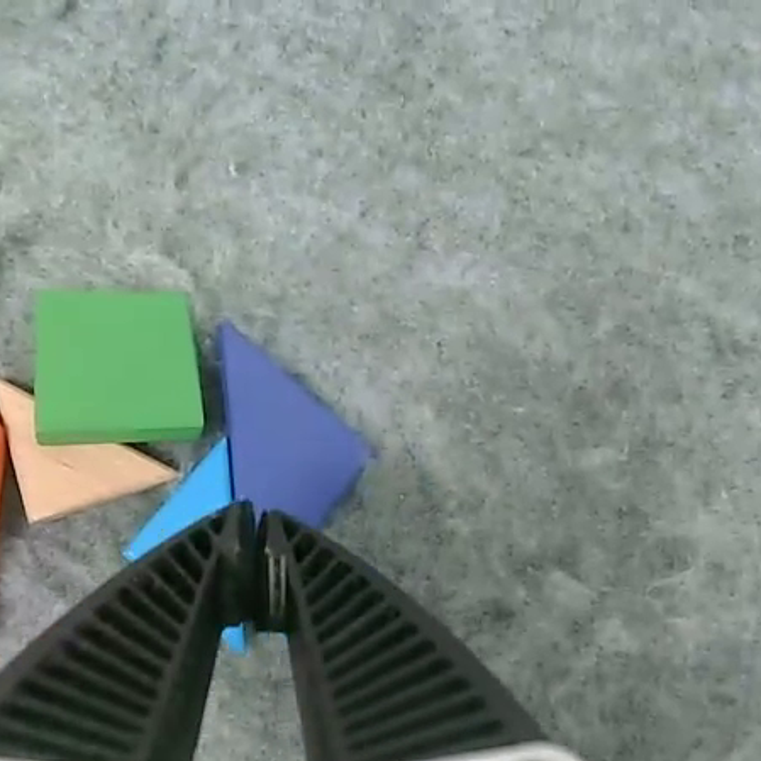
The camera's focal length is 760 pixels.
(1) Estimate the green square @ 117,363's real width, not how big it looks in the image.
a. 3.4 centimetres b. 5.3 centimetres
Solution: a. 3.4 centimetres
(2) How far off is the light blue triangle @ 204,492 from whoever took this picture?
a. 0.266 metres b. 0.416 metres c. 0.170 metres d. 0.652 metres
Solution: c. 0.170 metres
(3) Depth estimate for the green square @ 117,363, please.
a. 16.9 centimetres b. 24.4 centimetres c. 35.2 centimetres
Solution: a. 16.9 centimetres
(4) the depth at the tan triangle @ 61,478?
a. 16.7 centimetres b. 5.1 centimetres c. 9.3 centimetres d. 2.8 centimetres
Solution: a. 16.7 centimetres
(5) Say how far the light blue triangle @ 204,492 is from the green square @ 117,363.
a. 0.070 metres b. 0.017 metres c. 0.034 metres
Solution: c. 0.034 metres
